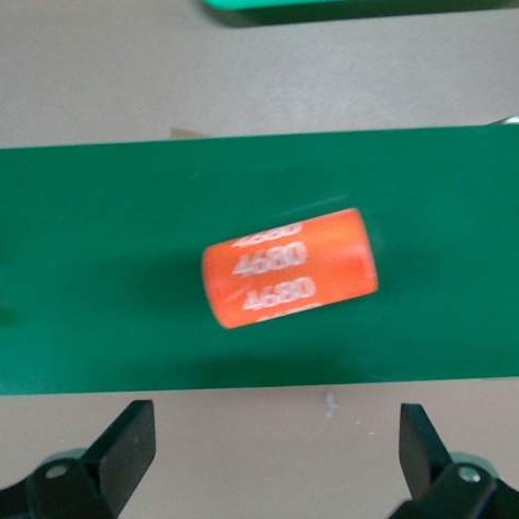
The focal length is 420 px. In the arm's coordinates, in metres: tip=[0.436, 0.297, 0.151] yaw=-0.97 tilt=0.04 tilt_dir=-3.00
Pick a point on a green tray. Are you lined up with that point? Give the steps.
Green tray: at (511, 231)
Spot straight below the gripper: (291, 339)
Gap right in the picture ≈ 0.126 m
Gap up in the picture ≈ 0.062 m
Picture right, in the arm's axes = (cos(yaw), sin(yaw)) = (cos(-0.97), sin(-0.97)) = (0.565, -0.825)
Picture up, in the arm's axes = (-sin(yaw), cos(yaw)) = (0.825, 0.565)
Move = gap right × picture right + gap up × picture up = 0.126 × (0.565, -0.825) + 0.062 × (0.825, 0.565) = (0.122, -0.069) m
New position = tip + move = (0.436, 0.297) + (0.122, -0.069) = (0.558, 0.228) m
Length of the move = √(0.122² + (-0.069)²) = 0.140 m
Lined up (within 0.02 m)? 0.140 ≥ 0.02, so no
